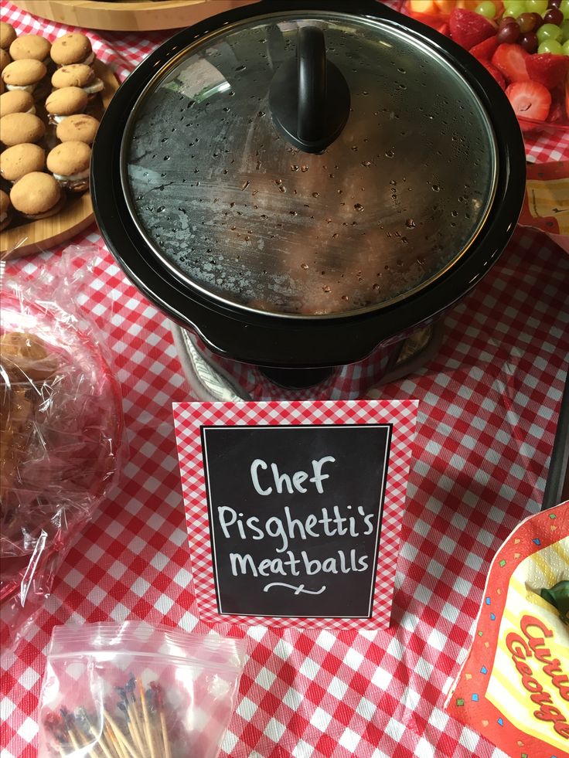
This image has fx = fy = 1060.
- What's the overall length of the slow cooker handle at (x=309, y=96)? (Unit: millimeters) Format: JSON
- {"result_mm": 68}
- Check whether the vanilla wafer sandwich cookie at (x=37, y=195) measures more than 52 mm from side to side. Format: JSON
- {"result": false}
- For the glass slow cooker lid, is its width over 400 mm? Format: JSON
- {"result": false}
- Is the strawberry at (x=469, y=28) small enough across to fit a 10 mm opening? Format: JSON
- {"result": false}
